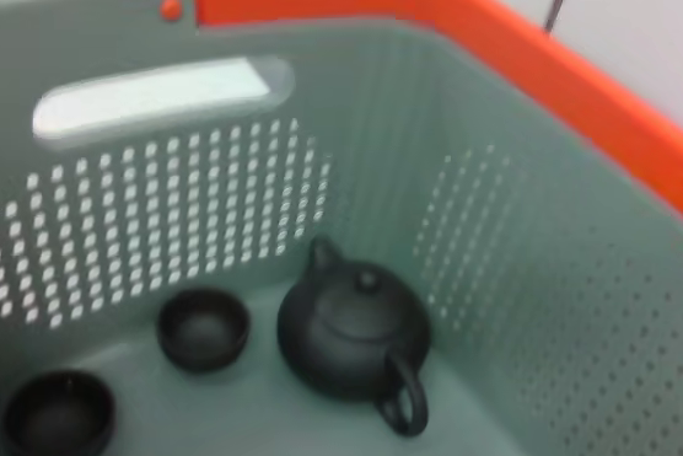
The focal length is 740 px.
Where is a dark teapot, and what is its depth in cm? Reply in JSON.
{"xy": [351, 322], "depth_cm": 37.0}
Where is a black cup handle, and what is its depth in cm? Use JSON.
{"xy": [390, 408], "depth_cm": 38.1}
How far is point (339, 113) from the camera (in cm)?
37.3
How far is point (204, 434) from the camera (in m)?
0.37
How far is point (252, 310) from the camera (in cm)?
42.5
